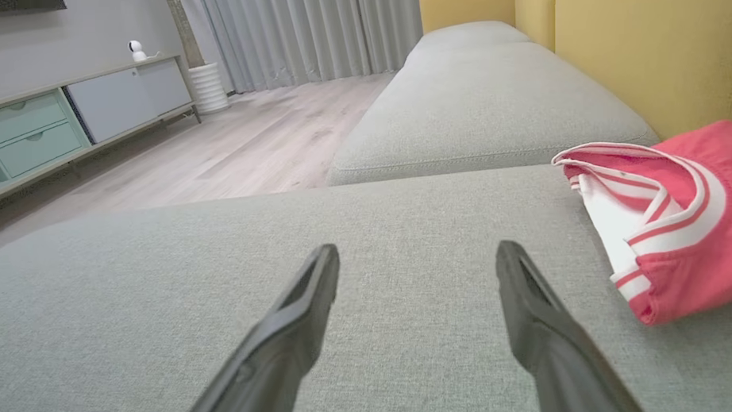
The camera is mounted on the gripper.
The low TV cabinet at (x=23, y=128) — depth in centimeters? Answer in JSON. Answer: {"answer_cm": 197.8}
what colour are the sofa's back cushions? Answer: They're mustard yellow.
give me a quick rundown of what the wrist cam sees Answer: The view is of a living room, looking across a grey sofa seat with the two gripper fingers at the bottom. A folded piece of fabric lies on the seat at the right. Further back there's a low cabinet on the left, a pale wood-look floor and long curtains.
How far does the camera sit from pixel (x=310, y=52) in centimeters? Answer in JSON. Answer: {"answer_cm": 383.3}
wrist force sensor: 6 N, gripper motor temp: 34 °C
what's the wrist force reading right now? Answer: The wrist force sensor reads 6 N.
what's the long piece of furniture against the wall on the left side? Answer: A low TV cabinet.
